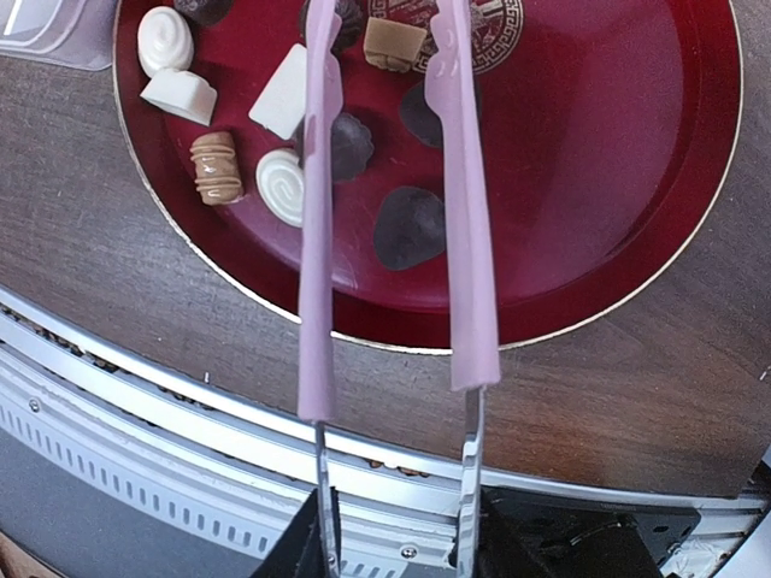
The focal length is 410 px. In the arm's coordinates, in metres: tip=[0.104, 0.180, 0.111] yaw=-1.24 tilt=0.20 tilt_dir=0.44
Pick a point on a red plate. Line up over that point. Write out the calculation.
Red plate: pixel (611, 105)
Where the gripper would land: (401, 351)
Gap right in the image ~ 0.103 m
Gap up in the image ~ 0.120 m
Image right, in the arm's axes = (cos(yaw), sin(yaw)) = (cos(-1.24), sin(-1.24)) = (0.325, -0.946)
Image up, in the arm's axes = (-sin(yaw), cos(yaw)) = (0.946, 0.325)
Move = gap right * image right + gap up * image up = 0.103 * (0.325, -0.946) + 0.120 * (0.946, 0.325) = (0.147, -0.058) m
Target = tip + move = (0.104, 0.180) + (0.147, -0.058) = (0.251, 0.122) m
Distance to move = sqrt(0.147**2 + (-0.058)**2) = 0.158 m
Lined up to begin with (within 0.02 m)? 0.158 >= 0.02, so no
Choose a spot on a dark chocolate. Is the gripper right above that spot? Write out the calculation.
Dark chocolate: pixel (411, 219)
Where the gripper would land: (401, 351)
Gap right in the image ~ 0.005 m
Gap up in the image ~ 0.064 m
Image right, in the arm's axes = (cos(yaw), sin(yaw)) = (cos(-1.24), sin(-1.24)) = (0.325, -0.946)
Image up, in the arm's axes = (-sin(yaw), cos(yaw)) = (0.946, 0.325)
Move = gap right * image right + gap up * image up = 0.005 * (0.325, -0.946) + 0.064 * (0.946, 0.325) = (0.062, 0.016) m
Target = tip + move = (0.104, 0.180) + (0.062, 0.016) = (0.166, 0.196) m
Distance to move = sqrt(0.062**2 + 0.016**2) = 0.064 m
Lined up (within 0.02 m)? 0.064 >= 0.02, so no
